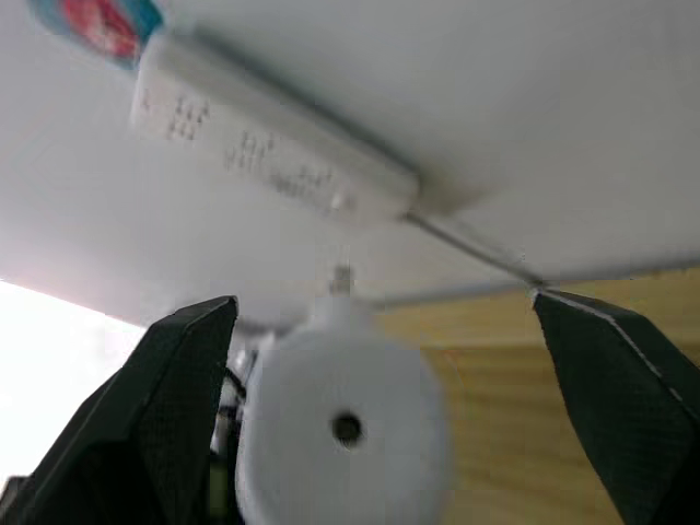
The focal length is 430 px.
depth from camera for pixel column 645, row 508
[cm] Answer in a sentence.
Relative to the camera, pixel column 645, row 508 sits at a depth of 6.6cm.
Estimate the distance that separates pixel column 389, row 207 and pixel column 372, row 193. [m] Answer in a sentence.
Pixel column 389, row 207 and pixel column 372, row 193 sit about 0.018m from each other.
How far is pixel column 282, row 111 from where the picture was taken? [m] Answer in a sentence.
The z-distance from the camera to pixel column 282, row 111 is 0.238m.
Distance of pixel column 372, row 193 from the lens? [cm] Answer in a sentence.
From the viewpoint of this photo, pixel column 372, row 193 is 27.3cm away.
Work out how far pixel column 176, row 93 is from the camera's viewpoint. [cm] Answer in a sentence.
Pixel column 176, row 93 appears at a camera distance of 22.5cm.
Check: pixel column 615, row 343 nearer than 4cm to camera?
no
